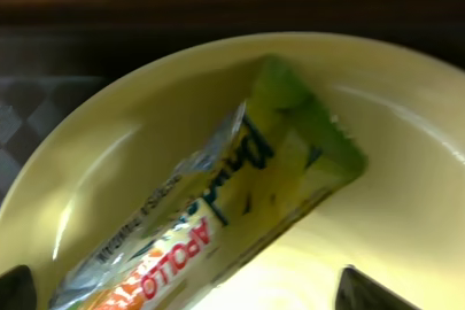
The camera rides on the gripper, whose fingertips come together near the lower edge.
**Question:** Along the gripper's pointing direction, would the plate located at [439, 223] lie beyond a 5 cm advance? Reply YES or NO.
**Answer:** NO.

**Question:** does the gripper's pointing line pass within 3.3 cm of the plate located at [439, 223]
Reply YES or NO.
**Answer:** NO.

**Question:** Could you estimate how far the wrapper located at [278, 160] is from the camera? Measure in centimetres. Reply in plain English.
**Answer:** Approximately 10.7 cm.

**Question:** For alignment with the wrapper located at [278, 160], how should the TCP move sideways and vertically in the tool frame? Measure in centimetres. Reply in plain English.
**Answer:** That's 2.8 cm to the right and 2.8 cm up.

